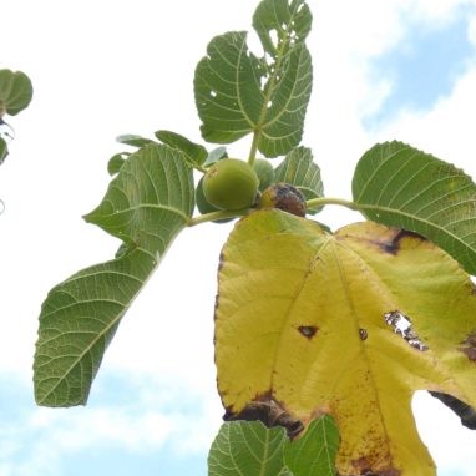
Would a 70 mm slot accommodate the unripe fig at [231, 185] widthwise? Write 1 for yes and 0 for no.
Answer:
1
